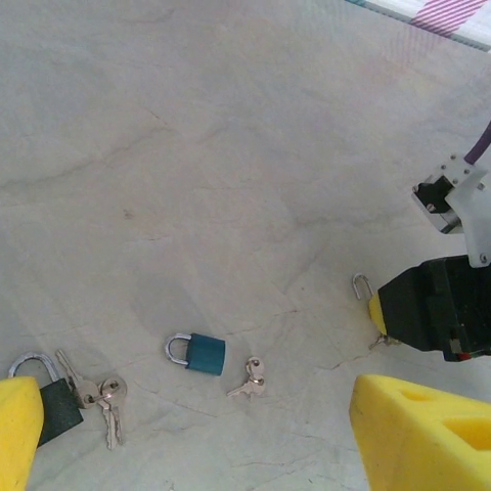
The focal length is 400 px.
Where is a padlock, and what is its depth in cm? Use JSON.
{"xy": [206, 352], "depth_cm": 27.1}
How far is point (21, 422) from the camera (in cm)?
8.3
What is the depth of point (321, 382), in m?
0.31
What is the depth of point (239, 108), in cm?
38.3
